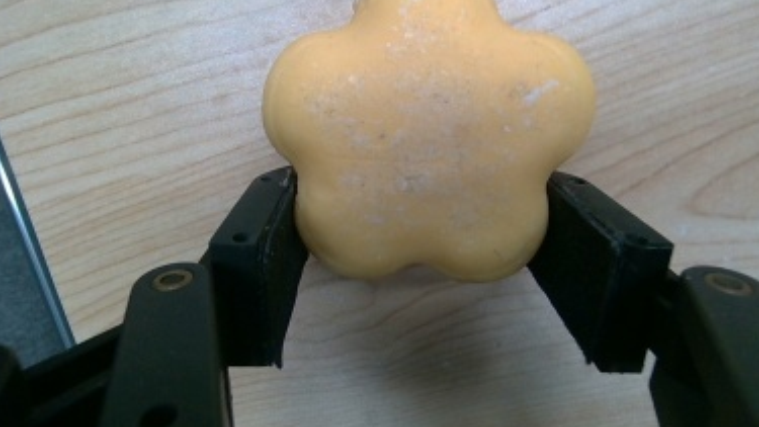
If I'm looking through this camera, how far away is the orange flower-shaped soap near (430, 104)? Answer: 0.075 meters.
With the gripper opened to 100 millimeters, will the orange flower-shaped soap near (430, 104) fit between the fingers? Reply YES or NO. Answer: YES.
